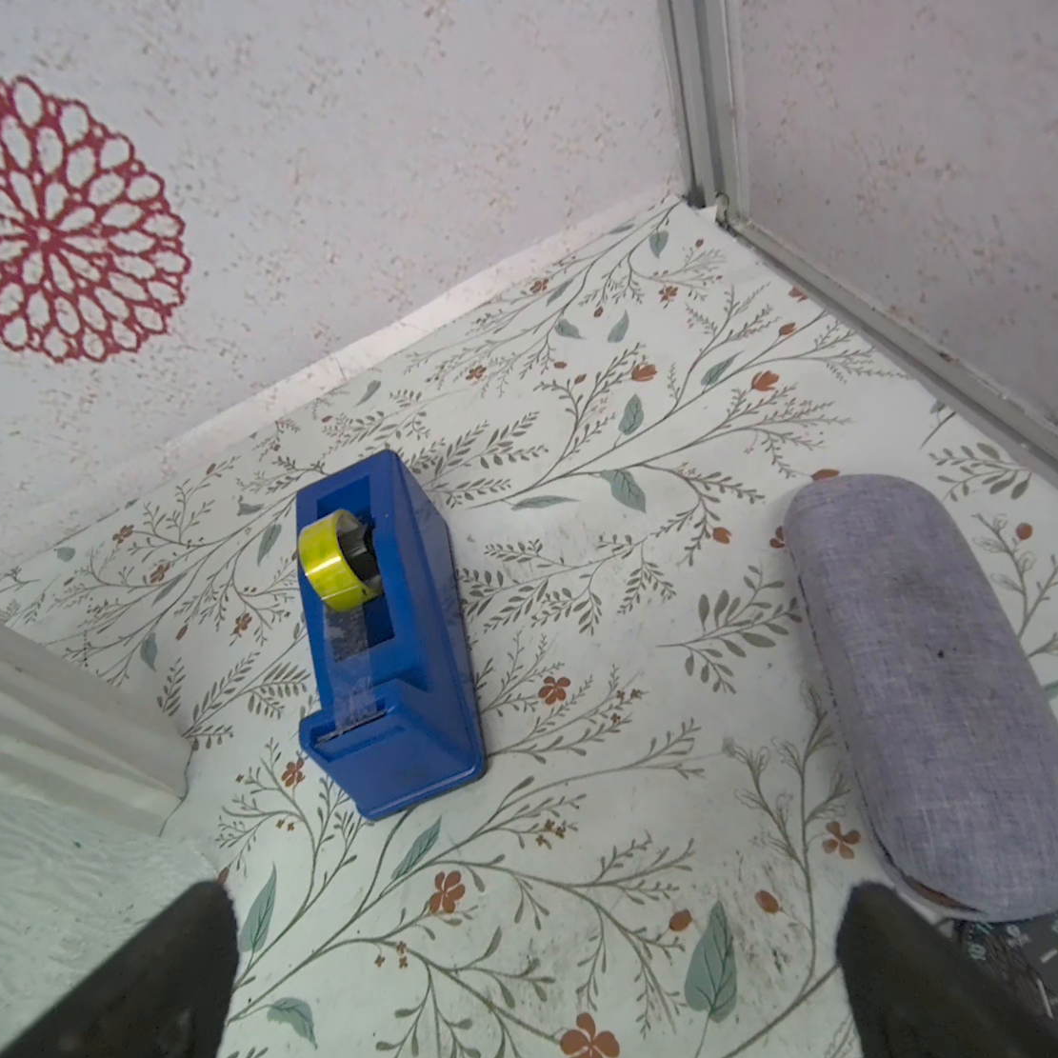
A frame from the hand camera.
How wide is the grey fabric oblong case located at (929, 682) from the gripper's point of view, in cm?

Roughly 6.3 cm.

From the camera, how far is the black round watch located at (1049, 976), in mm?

Roughly 181 mm.

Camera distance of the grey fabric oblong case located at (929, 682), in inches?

Roughly 7.9 in.

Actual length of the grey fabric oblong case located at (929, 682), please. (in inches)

Roughly 6.0 in.

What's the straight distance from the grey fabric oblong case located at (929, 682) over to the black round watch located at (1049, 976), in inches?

Roughly 3.2 in.

